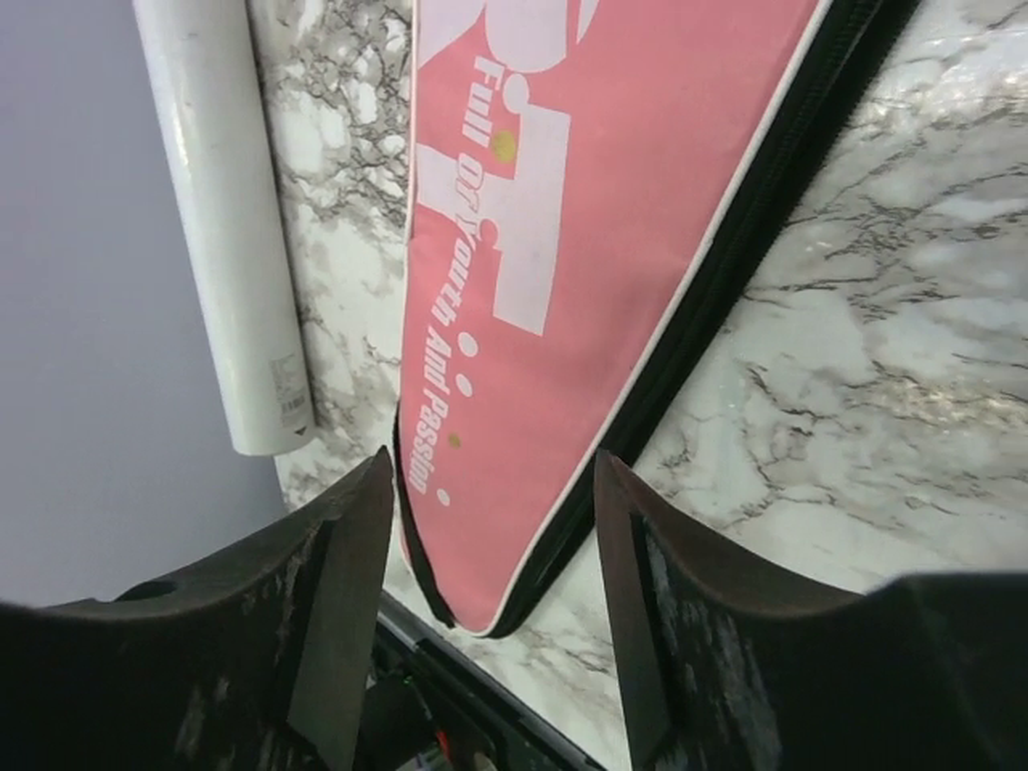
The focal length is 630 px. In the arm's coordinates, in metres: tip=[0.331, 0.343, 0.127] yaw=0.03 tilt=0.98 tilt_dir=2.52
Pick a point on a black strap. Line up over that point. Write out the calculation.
Black strap: at (415, 550)
Spot straight below the gripper: (744, 373)
Error right in the image ≈ -0.185 m
Error up in the image ≈ -0.153 m
Image right, in the arm's axes = (cos(yaw), sin(yaw)) = (cos(0.03), sin(0.03)) = (1.000, 0.030)
Image up, in the arm's axes = (-sin(yaw), cos(yaw)) = (-0.030, 1.000)
Move = error right × image right + error up × image up = -0.185 × (1.000, 0.030) + (-0.153) × (-0.030, 1.000) = (-0.180, -0.159) m
Target = tip + move = (0.331, 0.343) + (-0.180, -0.159) = (0.151, 0.184) m
Distance to move = √((-0.180)² + (-0.159)²) = 0.240 m
Lined up already (within 0.02 m)? 0.240 ≥ 0.02, so no
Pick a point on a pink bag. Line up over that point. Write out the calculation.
Pink bag: at (615, 153)
Spot straight below the gripper: (744, 373)
Error right in the image ≈ -0.040 m
Error up in the image ≈ 0.071 m
Image right, in the arm's axes = (cos(yaw), sin(yaw)) = (cos(0.03), sin(0.03)) = (1.000, 0.030)
Image up, in the arm's axes = (-sin(yaw), cos(yaw)) = (-0.030, 1.000)
Move = error right × image right + error up × image up = -0.040 × (1.000, 0.030) + 0.071 × (-0.030, 1.000) = (-0.042, 0.070) m
Target = tip + move = (0.331, 0.343) + (-0.042, 0.070) = (0.289, 0.413) m
Distance to move = √((-0.042)² + 0.070²) = 0.082 m
Lined up already (within 0.02 m)? 0.082 ≥ 0.02, so no
